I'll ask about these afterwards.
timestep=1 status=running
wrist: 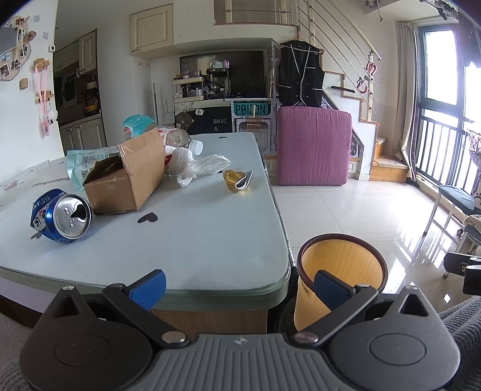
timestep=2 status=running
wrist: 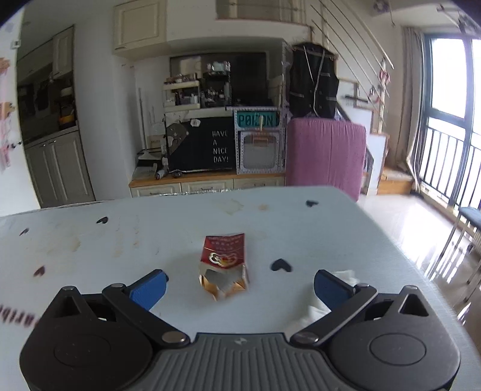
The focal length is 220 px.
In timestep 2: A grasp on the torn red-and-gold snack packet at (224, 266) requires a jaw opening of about 5.1 centimeters.
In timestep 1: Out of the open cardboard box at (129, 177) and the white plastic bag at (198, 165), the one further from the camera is the white plastic bag.
